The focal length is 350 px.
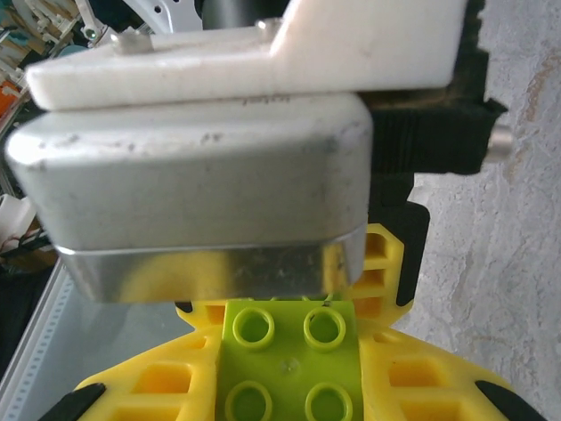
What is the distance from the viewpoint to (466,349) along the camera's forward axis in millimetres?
213

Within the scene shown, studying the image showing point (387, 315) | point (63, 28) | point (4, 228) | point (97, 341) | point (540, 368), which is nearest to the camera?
point (387, 315)

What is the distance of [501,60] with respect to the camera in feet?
0.979

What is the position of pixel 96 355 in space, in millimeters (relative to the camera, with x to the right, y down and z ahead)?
(-241, 190, 453)

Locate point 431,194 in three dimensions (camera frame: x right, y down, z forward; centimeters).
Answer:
(12.1, -1.3, 27.8)

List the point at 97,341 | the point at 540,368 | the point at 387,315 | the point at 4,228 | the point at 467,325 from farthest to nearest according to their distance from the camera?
the point at 4,228, the point at 97,341, the point at 467,325, the point at 540,368, the point at 387,315

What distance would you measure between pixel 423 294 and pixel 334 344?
19.4cm

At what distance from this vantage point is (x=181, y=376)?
0.068 metres

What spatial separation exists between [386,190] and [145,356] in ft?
0.242

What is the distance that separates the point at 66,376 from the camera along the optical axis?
47.4 centimetres

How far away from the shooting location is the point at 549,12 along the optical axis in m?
0.292

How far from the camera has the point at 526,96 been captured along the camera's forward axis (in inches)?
10.56

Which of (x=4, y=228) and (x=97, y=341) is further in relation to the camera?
(x=4, y=228)

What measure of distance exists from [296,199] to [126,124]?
0.066ft

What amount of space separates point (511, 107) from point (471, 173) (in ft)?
0.940

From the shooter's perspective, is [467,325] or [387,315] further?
[467,325]

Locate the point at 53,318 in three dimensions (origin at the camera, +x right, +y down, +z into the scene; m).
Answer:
(-0.382, 0.181, 0.582)

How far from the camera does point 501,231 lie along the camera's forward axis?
0.764 feet

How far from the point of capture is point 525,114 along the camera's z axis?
0.262 metres

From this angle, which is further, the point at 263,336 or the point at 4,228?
the point at 4,228

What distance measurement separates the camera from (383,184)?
3.88 inches

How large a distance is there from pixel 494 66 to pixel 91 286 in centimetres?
35.8

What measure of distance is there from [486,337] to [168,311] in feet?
1.070
